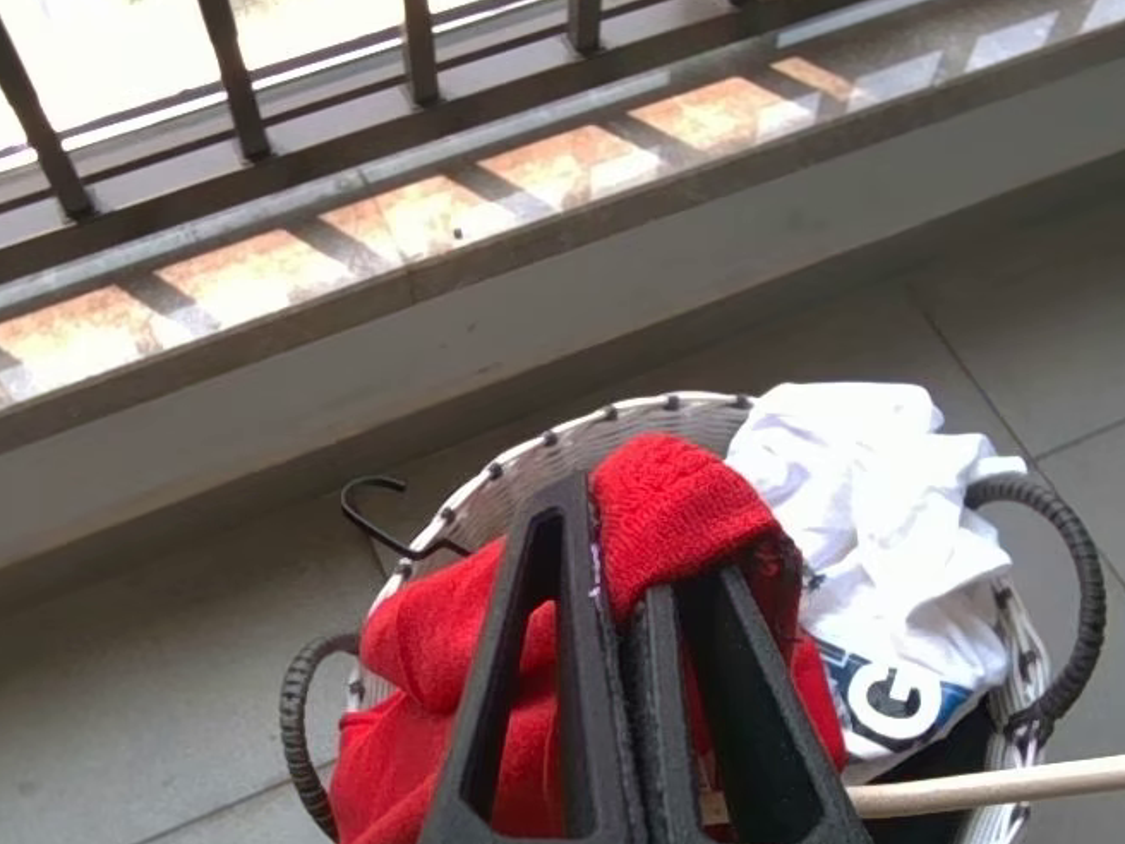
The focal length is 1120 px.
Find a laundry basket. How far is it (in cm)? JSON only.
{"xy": [997, 740], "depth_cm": 60.0}
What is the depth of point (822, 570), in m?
0.611
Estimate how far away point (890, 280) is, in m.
1.111
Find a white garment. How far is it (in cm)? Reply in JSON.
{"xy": [860, 474], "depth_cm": 61.9}
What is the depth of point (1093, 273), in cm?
110.4
